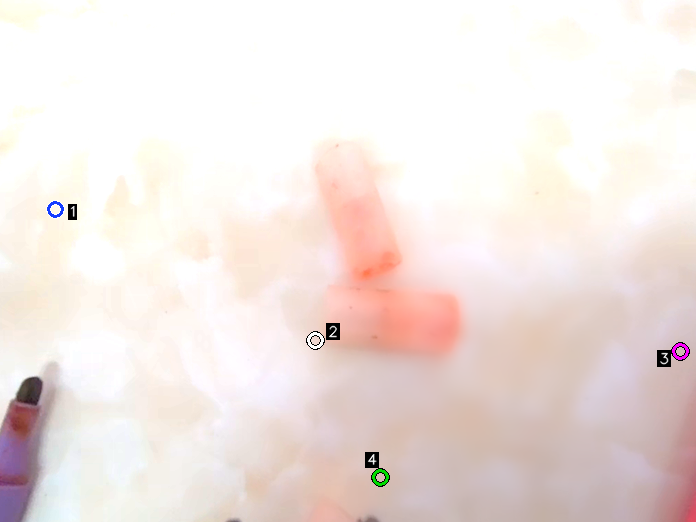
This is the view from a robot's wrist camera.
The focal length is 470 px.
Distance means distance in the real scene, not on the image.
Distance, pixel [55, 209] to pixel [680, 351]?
192mm

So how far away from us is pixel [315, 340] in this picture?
136mm

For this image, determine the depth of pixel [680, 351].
141mm

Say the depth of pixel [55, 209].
144mm

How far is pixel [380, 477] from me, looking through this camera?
127mm

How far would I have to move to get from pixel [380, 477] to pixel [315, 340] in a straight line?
39mm

